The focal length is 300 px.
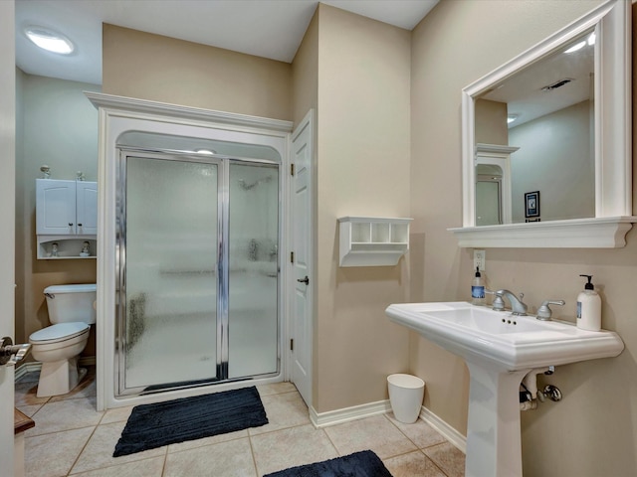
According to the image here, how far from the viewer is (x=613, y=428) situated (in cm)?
110

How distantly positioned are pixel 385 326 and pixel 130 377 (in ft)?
6.48

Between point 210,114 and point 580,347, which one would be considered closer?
point 580,347

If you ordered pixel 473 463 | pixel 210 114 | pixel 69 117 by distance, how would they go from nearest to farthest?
pixel 473 463
pixel 210 114
pixel 69 117

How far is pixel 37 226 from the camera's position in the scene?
260 centimetres

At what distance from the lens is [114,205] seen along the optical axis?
219 centimetres

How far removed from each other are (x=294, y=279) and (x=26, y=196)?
8.45 feet

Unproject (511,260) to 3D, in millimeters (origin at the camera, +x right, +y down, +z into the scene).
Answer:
(964, 112, 1482)

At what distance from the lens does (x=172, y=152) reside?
2.36 meters

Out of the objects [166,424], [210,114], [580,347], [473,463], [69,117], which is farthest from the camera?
[69,117]

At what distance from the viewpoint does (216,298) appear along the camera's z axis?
98.2 inches

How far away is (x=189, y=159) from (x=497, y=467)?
8.71ft

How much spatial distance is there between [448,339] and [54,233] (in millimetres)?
3258

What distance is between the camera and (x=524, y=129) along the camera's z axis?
4.69ft

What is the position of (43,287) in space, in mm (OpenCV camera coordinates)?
(-2541, 455, 2734)

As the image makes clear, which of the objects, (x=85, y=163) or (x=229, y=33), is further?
(x=85, y=163)

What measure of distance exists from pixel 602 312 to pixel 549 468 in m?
0.76

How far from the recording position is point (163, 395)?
7.56ft

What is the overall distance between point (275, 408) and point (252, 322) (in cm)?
72

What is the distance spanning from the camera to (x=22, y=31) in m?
2.18

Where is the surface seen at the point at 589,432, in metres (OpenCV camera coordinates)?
(1.07, 0.77, 1.17)

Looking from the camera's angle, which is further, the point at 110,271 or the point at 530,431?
the point at 110,271

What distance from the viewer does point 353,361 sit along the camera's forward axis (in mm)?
2051
